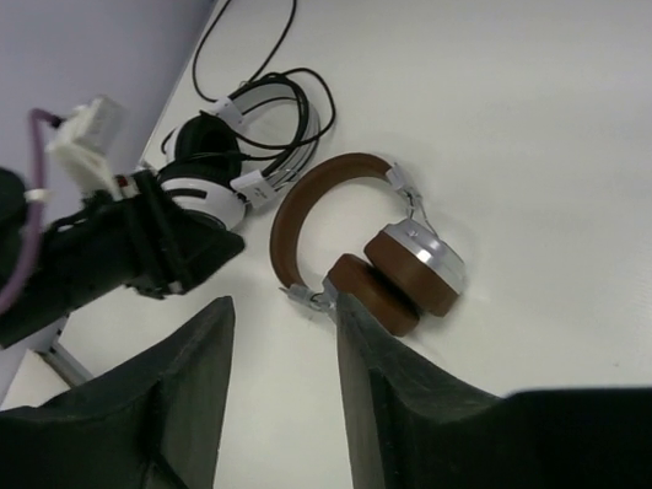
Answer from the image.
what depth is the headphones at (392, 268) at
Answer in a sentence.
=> The distance between the camera and the headphones at (392, 268) comes out to 14.0 inches.
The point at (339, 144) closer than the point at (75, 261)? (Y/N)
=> N
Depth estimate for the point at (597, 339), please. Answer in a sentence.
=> Relative to the camera, the point at (597, 339) sits at a depth of 13.0 inches.
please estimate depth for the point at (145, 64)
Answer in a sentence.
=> The distance between the lens and the point at (145, 64) is 31.2 inches.
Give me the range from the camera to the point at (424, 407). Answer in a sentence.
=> The depth of the point at (424, 407) is 2.6 inches.
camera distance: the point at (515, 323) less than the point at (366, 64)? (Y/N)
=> Y
